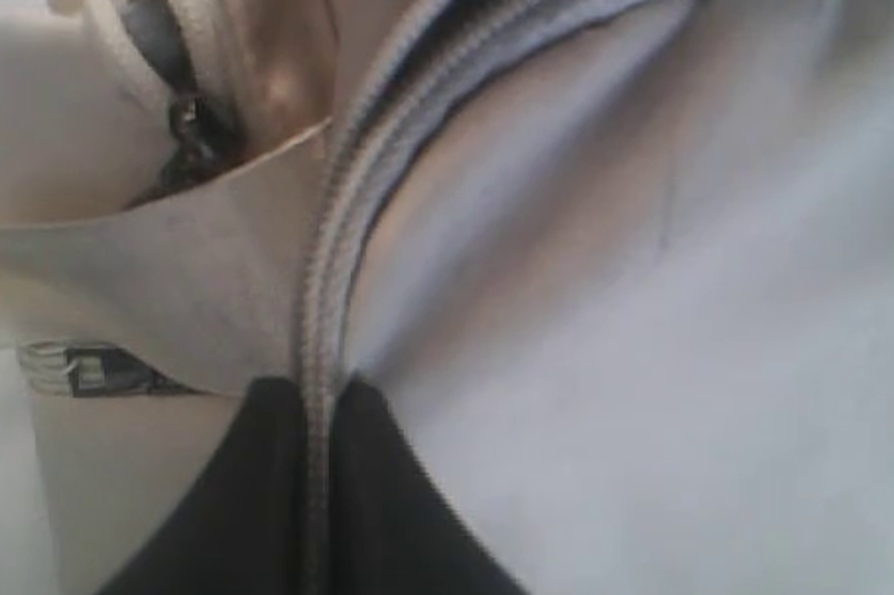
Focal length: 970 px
The along-axis distance from the fingertips to the bag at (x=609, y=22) works out to 2.7 centimeters.
In the photo, the bag is found to the right of the gripper.
Seen from the wrist camera, the bag sits off the gripper axis vertically, at 4.8 centimeters up.
